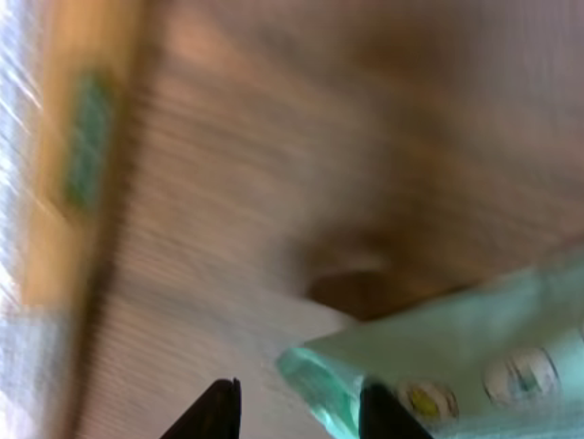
Question: How much do the fingers need to go left or right to get in line with the pale green packet near column 562, row 371?
Answer: right by 0.061 meters

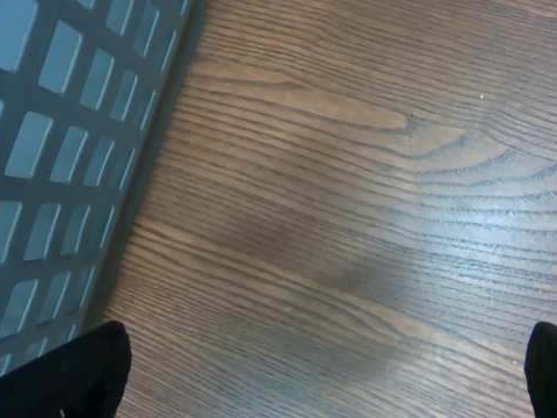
Question: How much do the fingers need to go left or right to get in line with the grey basket near column 60, row 70?
Answer: left by 0.103 meters

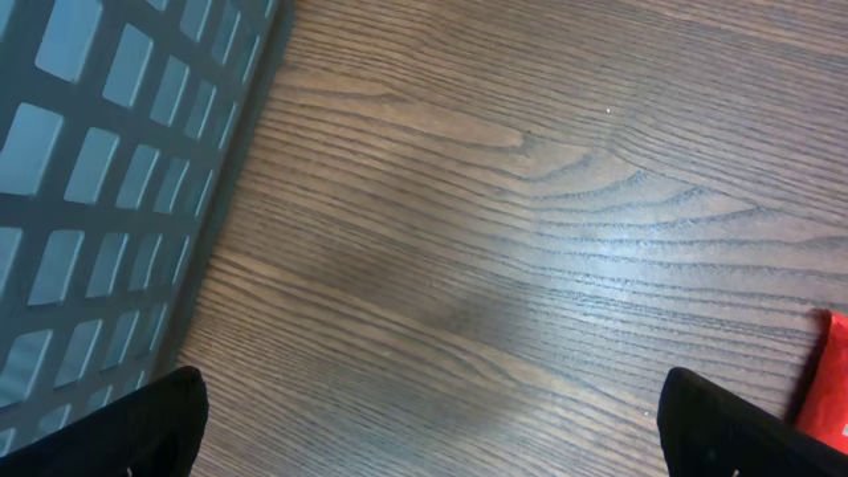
Question: How much do the fingers need to go left or right to get in line with the grey basket near column 137, row 74?
Answer: left by 0.102 meters

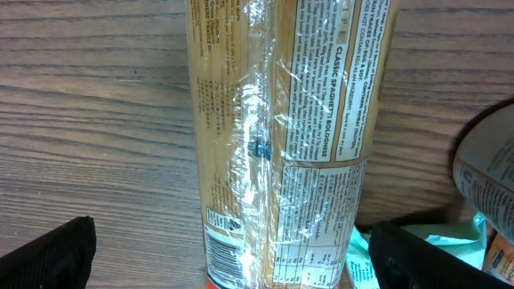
Question: How much do the fingers need to go left or right to get in line with the pale green packet near column 458, row 236?
Answer: right by 0.131 meters

